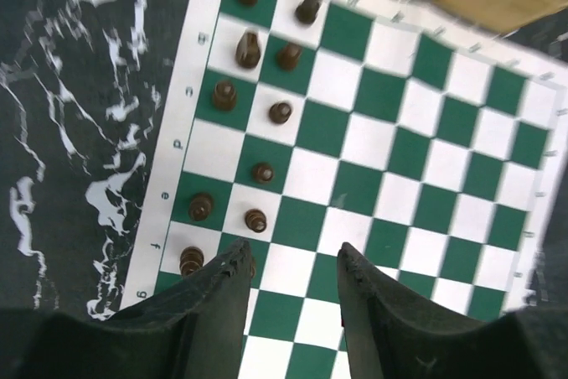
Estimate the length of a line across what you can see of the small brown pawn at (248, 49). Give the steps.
Physical size ≈ 2.4 cm
Endpoints: (248, 30), (248, 69)
Size in the image = 69 - 30 = 39 px
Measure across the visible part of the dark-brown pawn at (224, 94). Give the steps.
Physical size ≈ 2.1 cm
Endpoints: (224, 80), (224, 111)
Size in the image = 111 - 80 = 31 px
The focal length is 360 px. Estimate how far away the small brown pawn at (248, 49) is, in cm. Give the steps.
Depth = focal length · physical size / size in the image = 360 · 2.4 / 39 = 22.2 cm
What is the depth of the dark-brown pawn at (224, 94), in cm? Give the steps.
Depth = focal length · physical size / size in the image = 360 · 2.1 / 31 = 24.4 cm
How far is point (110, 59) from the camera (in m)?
0.239
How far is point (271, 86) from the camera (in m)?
0.262
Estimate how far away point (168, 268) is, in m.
0.260
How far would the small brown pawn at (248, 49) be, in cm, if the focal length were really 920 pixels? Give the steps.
Depth = focal length · physical size / size in the image = 920 · 2.4 / 39 = 56.6 cm
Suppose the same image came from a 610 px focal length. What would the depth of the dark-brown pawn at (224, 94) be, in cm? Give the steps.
Depth = focal length · physical size / size in the image = 610 · 2.1 / 31 = 41.3 cm
